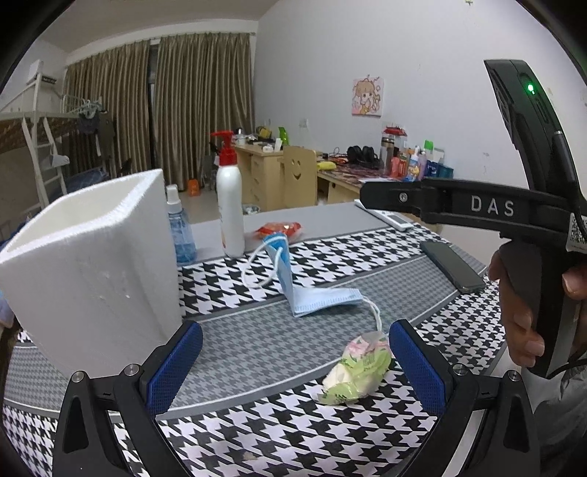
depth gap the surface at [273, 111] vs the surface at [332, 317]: 217.1 centimetres
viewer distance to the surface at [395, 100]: 101.5 centimetres
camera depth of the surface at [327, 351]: 21.0 centimetres
